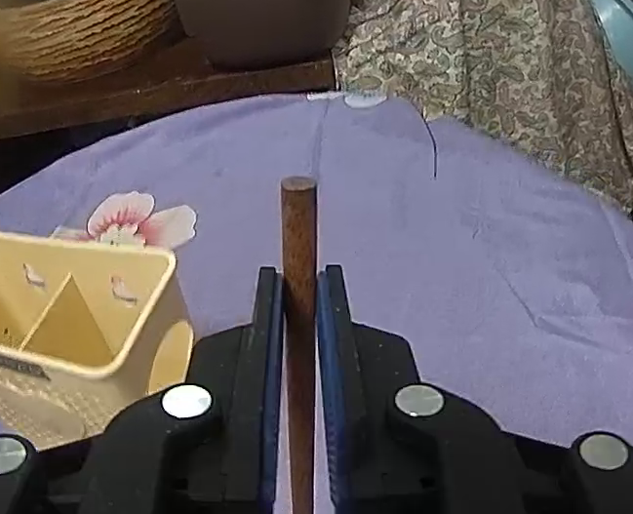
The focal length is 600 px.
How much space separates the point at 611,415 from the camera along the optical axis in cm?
32.2

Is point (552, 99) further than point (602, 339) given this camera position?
Yes

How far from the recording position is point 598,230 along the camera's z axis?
43.4 centimetres

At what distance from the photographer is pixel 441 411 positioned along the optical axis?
0.261 feet

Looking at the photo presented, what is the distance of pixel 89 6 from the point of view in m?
0.742

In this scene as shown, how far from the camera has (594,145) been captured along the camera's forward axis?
848 millimetres

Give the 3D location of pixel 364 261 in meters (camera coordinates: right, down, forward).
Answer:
(0.036, 0.004, 0.457)

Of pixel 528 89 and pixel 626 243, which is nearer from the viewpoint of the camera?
pixel 626 243

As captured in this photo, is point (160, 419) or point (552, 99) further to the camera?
point (552, 99)

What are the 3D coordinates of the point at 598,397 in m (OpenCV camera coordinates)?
(0.171, 0.093, 0.334)

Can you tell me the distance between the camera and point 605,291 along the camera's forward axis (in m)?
0.390

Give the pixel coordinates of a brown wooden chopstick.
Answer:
(297, 280)

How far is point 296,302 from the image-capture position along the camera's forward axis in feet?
0.385

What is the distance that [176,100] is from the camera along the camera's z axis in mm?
792

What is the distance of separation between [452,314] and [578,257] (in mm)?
108

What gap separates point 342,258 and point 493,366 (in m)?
0.148

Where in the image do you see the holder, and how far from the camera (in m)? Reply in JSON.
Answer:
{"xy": [42, 329], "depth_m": 0.272}

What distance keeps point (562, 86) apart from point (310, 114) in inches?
16.31

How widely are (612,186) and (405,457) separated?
0.947 meters
